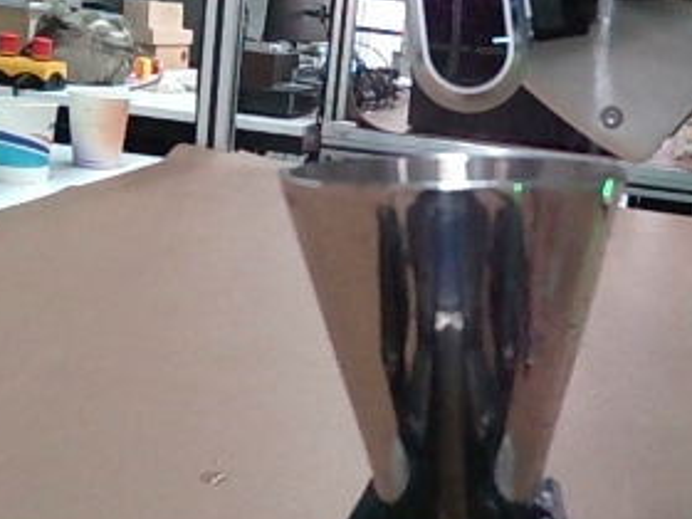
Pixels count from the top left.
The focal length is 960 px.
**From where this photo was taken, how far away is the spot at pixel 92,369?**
53.9cm

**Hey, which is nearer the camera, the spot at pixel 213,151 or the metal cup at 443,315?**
The metal cup at 443,315

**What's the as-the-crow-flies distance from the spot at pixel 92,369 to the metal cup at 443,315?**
45.1cm

